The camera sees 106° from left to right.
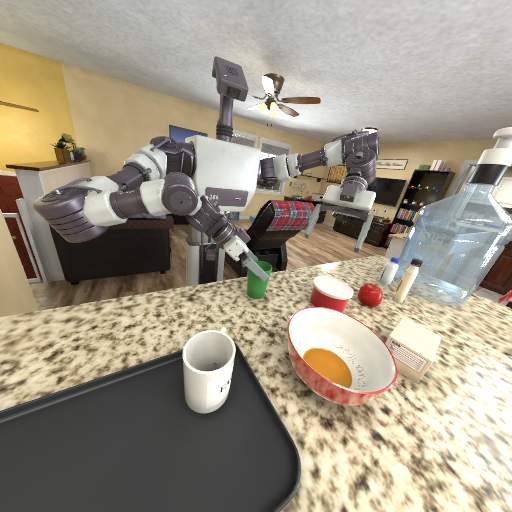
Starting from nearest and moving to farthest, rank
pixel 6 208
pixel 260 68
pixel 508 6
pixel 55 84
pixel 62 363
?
pixel 62 363 < pixel 508 6 < pixel 260 68 < pixel 55 84 < pixel 6 208

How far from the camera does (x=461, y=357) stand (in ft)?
1.648

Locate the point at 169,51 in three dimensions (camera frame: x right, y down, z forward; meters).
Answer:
(-1.009, -2.386, 2.234)

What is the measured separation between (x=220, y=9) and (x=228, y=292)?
2.290 m

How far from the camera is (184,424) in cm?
29.0

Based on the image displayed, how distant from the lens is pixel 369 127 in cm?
383.1

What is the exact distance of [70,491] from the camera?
8.63 inches

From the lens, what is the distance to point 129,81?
334.1cm

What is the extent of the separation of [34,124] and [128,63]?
1.909m

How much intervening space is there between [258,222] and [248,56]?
182.0cm

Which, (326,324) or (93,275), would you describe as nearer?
(326,324)

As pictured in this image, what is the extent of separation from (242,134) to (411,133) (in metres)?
3.584

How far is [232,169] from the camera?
0.728 meters

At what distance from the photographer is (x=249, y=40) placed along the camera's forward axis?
1.842 meters

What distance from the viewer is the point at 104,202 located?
38.9 cm

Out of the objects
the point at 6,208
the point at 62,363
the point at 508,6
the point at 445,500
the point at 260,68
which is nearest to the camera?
the point at 445,500

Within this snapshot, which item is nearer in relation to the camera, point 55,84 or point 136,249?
point 136,249

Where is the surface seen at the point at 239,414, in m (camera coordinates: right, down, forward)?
(-0.027, 0.258, 0.312)

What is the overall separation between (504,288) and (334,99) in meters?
4.093

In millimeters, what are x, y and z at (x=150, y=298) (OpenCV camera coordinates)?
(-300, 121, 544)

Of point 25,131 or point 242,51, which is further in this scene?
point 25,131

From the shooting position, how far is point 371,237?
16.122 feet

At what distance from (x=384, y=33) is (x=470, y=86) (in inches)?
53.27
